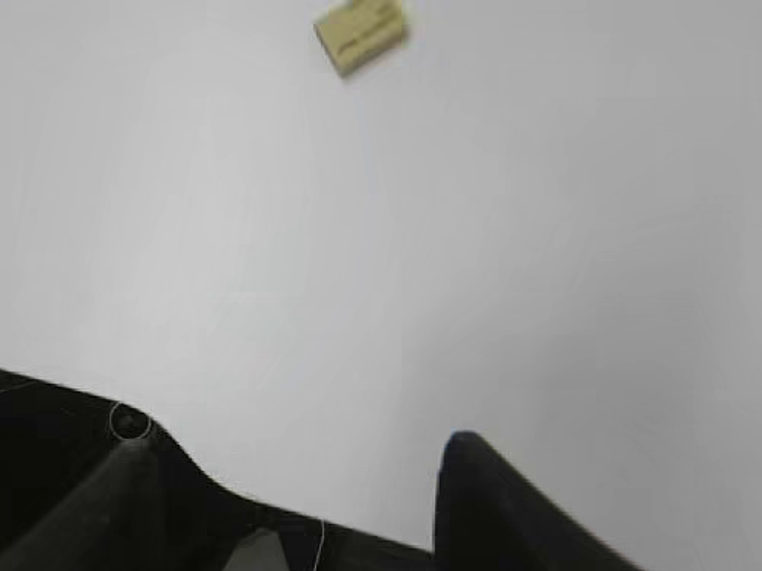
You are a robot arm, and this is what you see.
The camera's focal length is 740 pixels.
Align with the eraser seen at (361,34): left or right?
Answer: right
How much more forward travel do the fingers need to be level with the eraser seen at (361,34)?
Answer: Looks like 20.9 cm.
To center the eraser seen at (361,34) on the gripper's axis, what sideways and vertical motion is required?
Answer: Go 2.8 cm to the right and 6.0 cm up.
